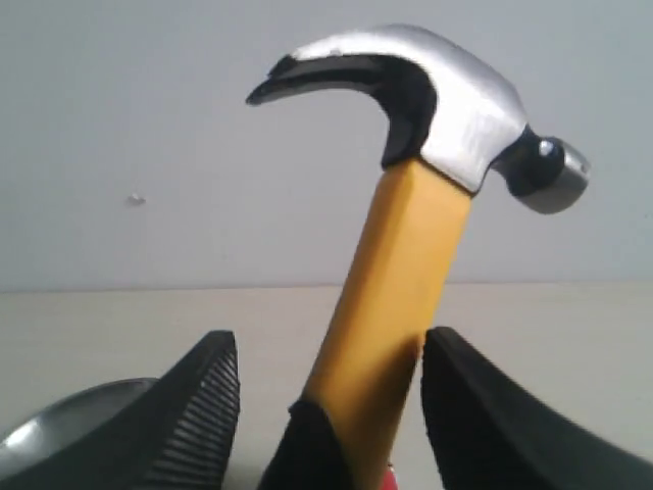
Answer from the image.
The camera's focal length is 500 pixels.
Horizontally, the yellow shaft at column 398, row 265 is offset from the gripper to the right.
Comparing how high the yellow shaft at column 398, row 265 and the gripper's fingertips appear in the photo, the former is higher.
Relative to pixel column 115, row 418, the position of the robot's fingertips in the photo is higher.
